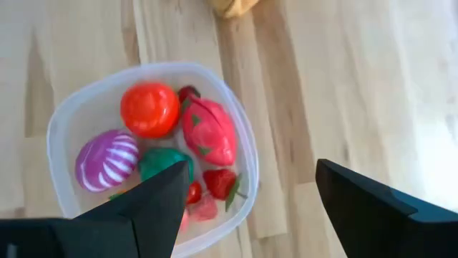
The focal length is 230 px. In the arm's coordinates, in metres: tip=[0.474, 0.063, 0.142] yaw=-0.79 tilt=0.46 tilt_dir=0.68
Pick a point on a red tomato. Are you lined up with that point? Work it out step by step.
Red tomato: at (150, 103)
Where the gripper would land: (236, 160)
Error right in the picture ≈ -0.077 m
Error up in the picture ≈ 0.049 m
Picture right, in the arm's axes = (cos(yaw), sin(yaw)) = (cos(-0.79), sin(-0.79)) = (0.704, -0.710)
Picture up, in the arm's axes = (-sin(yaw), cos(yaw)) = (0.710, 0.704)
Move = error right × picture right + error up × picture up = -0.077 × (0.704, -0.710) + 0.049 × (0.710, 0.704) = (-0.019, 0.089) m
Goal = tip + move = (0.474, 0.063) + (-0.019, 0.089) = (0.455, 0.152) m
Distance to move = √((-0.019)² + 0.089²) = 0.091 m
Lined up (within 0.02 m)? 0.091 ≥ 0.02, so no
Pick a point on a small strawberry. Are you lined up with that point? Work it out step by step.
Small strawberry: at (222, 179)
Where the gripper would land: (236, 160)
Error right in the picture ≈ -0.015 m
Error up in the picture ≈ -0.016 m
Picture right, in the arm's axes = (cos(yaw), sin(yaw)) = (cos(-0.79), sin(-0.79)) = (0.704, -0.710)
Picture up, in the arm's axes = (-sin(yaw), cos(yaw)) = (0.710, 0.704)
Move = error right × picture right + error up × picture up = -0.015 × (0.704, -0.710) + (-0.016) × (0.710, 0.704) = (-0.022, -0.001) m
Goal = tip + move = (0.474, 0.063) + (-0.022, -0.001) = (0.452, 0.062) m
Distance to move = √((-0.022)² + (-0.001)²) = 0.022 m
Lined up (within 0.02 m)? 0.022 ≥ 0.02, so no
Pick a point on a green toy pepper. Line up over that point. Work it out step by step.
Green toy pepper: at (159, 158)
Where the gripper would land: (236, 160)
Error right in the picture ≈ -0.069 m
Error up in the picture ≈ 0.003 m
Picture right, in the arm's axes = (cos(yaw), sin(yaw)) = (cos(-0.79), sin(-0.79)) = (0.704, -0.710)
Picture up, in the arm's axes = (-sin(yaw), cos(yaw)) = (0.710, 0.704)
Move = error right × picture right + error up × picture up = -0.069 × (0.704, -0.710) + 0.003 × (0.710, 0.704) = (-0.046, 0.051) m
Goal = tip + move = (0.474, 0.063) + (-0.046, 0.051) = (0.428, 0.114) m
Distance to move = √((-0.046)² + 0.051²) = 0.069 m
Lined up before the move (within 0.02 m)? 0.069 ≥ 0.02, so no
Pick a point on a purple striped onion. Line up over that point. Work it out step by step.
Purple striped onion: at (107, 158)
Where the gripper would land: (236, 160)
Error right in the picture ≈ -0.109 m
Error up in the picture ≈ 0.002 m
Picture right, in the arm's axes = (cos(yaw), sin(yaw)) = (cos(-0.79), sin(-0.79)) = (0.704, -0.710)
Picture up, in the arm's axes = (-sin(yaw), cos(yaw)) = (0.710, 0.704)
Move = error right × picture right + error up × picture up = -0.109 × (0.704, -0.710) + 0.002 × (0.710, 0.704) = (-0.075, 0.079) m
Goal = tip + move = (0.474, 0.063) + (-0.075, 0.079) = (0.399, 0.142) m
Distance to move = √((-0.075)² + 0.079²) = 0.109 m
Lined up before the move (within 0.02 m)? 0.109 ≥ 0.02, so no
